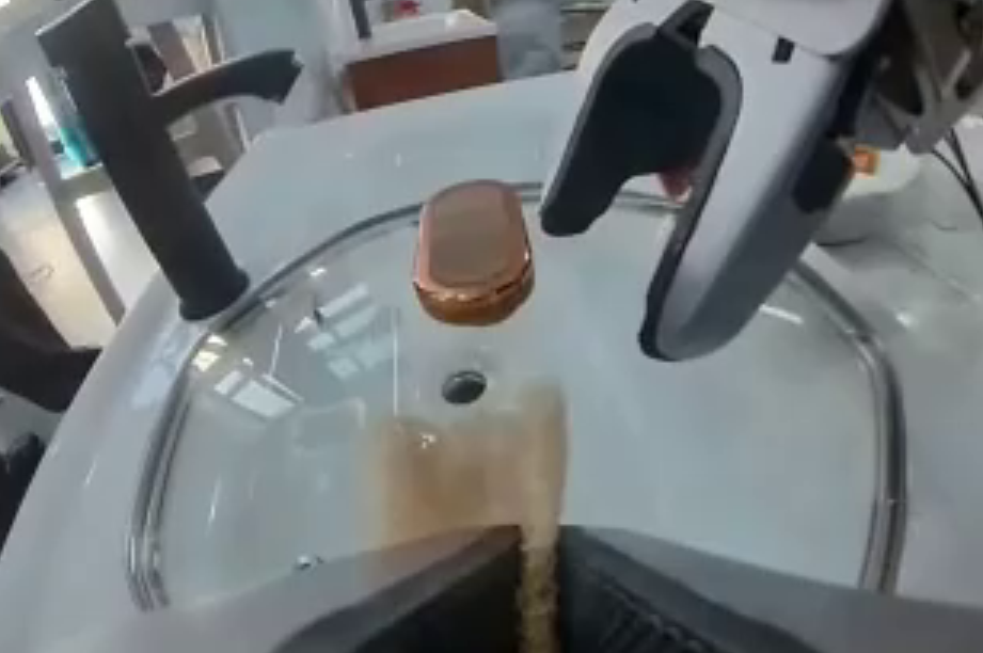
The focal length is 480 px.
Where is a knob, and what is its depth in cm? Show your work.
Location: (472, 257)
Endpoints: (414, 252), (533, 252)
Size in pixels = 533 - 414 = 119 px
Actual size ~ 3.6 cm
Distance from the camera = focal length * actual size / size in pixels = 480 * 3.6 / 119 = 14.5 cm
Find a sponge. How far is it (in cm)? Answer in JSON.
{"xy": [475, 488], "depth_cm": 11.2}
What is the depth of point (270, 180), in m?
0.418
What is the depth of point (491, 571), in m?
0.086
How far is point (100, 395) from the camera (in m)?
0.201
